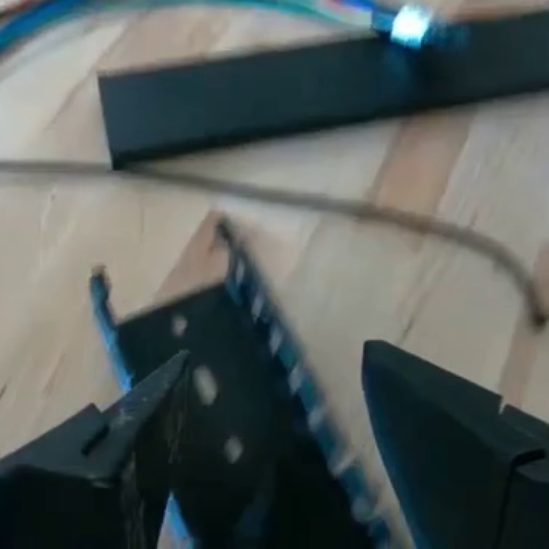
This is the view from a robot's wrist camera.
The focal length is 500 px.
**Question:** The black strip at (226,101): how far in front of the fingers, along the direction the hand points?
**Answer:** The black strip at (226,101): 0.150 metres.

